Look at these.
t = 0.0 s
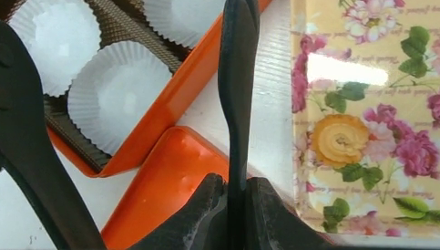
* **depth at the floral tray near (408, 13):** 11 inches
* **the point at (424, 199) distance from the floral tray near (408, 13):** 5 inches
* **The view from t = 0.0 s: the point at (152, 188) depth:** 14 inches
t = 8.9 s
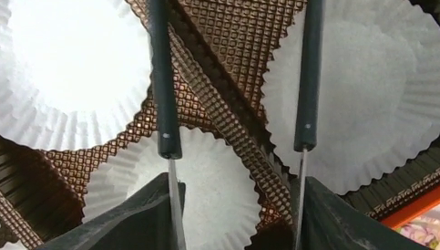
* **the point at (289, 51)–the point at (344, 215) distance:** 4 inches
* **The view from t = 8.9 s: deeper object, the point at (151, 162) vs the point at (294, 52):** the point at (151, 162)
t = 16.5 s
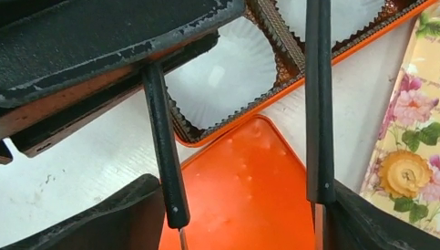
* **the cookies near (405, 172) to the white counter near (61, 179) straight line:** 12 inches
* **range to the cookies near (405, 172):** 13 inches
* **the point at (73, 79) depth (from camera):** 4 inches
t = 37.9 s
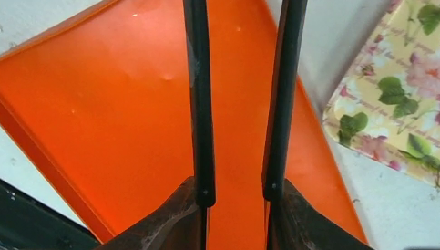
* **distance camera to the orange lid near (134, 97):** 11 inches
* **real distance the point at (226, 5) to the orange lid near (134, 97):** 4 inches
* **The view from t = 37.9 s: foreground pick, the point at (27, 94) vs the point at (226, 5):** the point at (226, 5)
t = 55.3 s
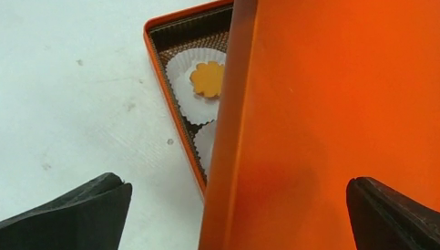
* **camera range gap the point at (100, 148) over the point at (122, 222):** 11 inches
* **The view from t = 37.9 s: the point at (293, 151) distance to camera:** 12 inches
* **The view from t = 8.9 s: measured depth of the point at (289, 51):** 7 inches
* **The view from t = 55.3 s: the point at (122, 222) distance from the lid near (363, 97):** 5 inches
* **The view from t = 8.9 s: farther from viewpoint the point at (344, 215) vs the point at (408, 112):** the point at (408, 112)
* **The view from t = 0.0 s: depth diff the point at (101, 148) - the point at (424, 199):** 2 inches
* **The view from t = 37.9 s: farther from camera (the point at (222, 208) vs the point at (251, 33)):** the point at (222, 208)
